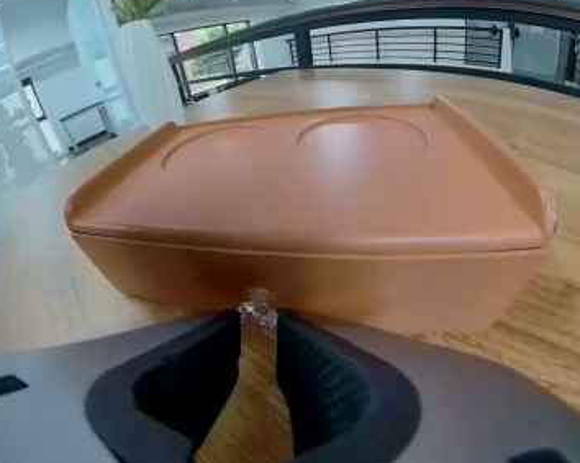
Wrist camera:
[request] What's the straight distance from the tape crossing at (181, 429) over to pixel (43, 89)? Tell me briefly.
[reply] I can't tell, because I don't see any tape crossing.
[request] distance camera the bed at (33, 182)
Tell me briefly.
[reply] There isn't a bed in this view.
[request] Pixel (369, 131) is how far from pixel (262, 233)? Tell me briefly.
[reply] Looks like 10.0 centimeters.
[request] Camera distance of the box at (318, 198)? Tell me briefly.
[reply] It's 11.9 centimeters away.
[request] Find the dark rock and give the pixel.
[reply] I can't see the dark rock here.
